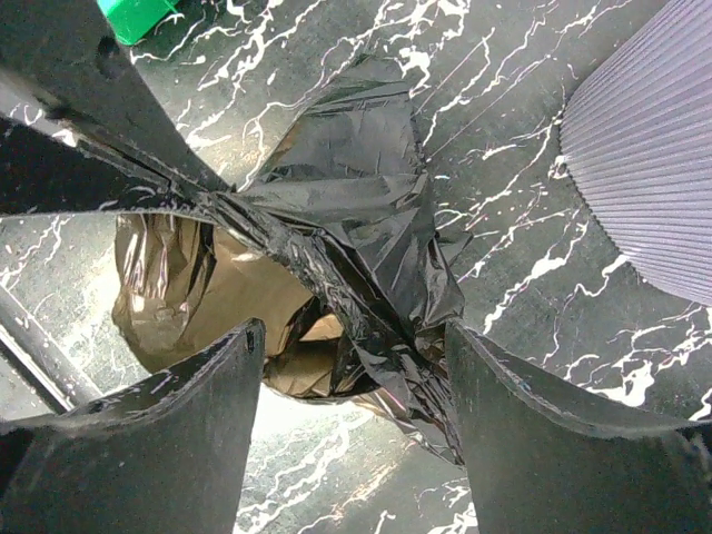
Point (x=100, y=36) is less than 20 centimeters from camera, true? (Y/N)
Y

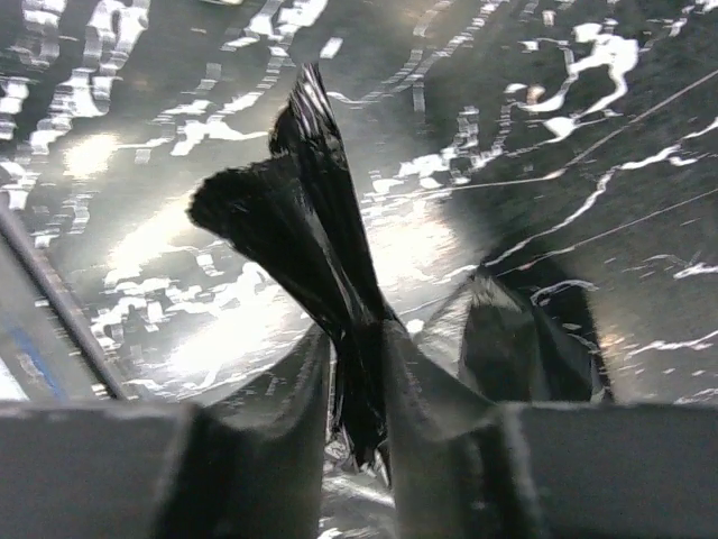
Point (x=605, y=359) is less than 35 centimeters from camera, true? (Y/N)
Y

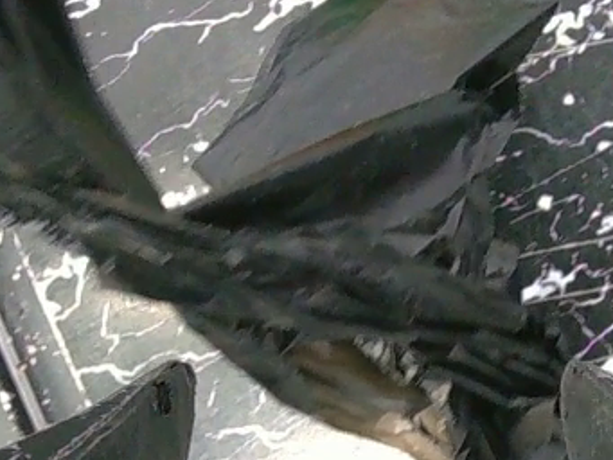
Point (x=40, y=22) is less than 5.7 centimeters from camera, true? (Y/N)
N

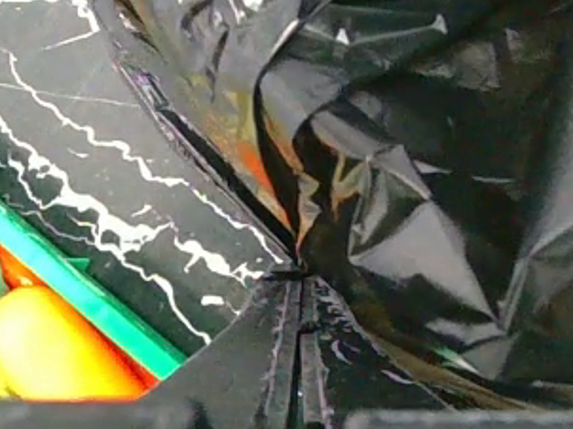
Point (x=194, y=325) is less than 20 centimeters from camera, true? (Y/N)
N

